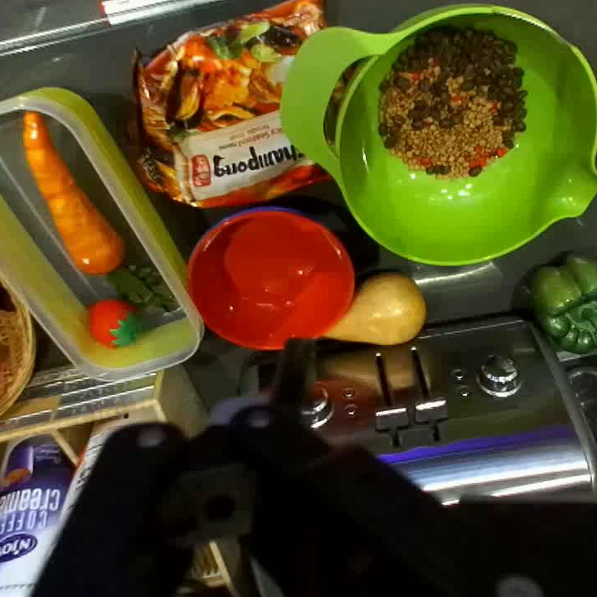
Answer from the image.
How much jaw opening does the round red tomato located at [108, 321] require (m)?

About 0.039 m

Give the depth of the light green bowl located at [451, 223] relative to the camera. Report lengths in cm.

About 51.1 cm

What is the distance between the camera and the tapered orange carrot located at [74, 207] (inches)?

About 18.2 in

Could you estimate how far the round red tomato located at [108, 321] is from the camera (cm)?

About 52.2 cm

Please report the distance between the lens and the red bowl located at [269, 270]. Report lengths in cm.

About 54.8 cm

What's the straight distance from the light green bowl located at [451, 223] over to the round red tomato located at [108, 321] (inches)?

About 12.0 in

